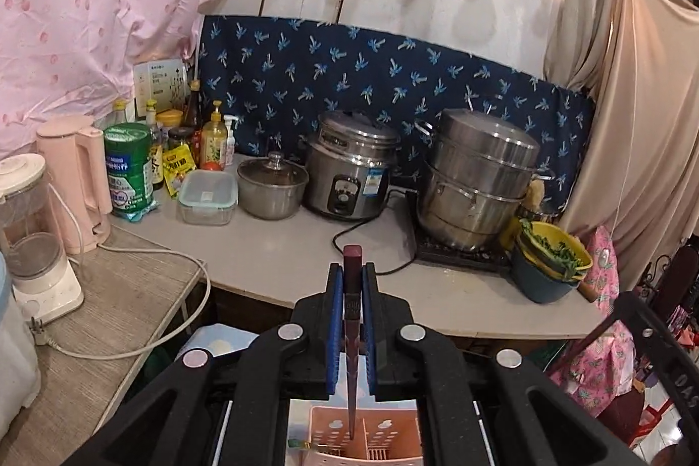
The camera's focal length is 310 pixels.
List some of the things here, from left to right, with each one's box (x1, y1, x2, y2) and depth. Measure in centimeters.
green can: [104, 123, 153, 214]; 53.3 cm
clear plastic container: [177, 170, 238, 225]; 67.5 cm
yellow soap bottle: [199, 101, 228, 168]; 85.8 cm
metal pot with lid: [237, 152, 309, 220]; 73.5 cm
silver rice cooker: [304, 111, 400, 220]; 76.3 cm

